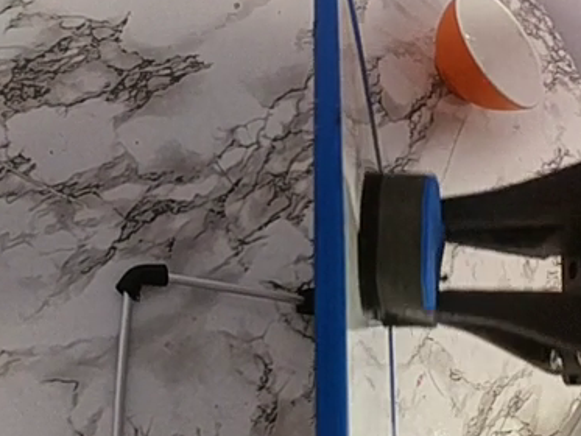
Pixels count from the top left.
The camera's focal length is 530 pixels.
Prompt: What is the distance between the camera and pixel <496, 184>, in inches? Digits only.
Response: 17

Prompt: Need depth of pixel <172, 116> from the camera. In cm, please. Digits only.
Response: 28

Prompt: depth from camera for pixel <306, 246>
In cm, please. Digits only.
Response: 31

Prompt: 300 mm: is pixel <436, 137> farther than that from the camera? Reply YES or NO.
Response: YES

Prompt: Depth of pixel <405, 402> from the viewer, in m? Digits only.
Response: 0.31

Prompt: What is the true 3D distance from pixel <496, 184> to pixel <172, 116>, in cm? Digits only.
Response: 29

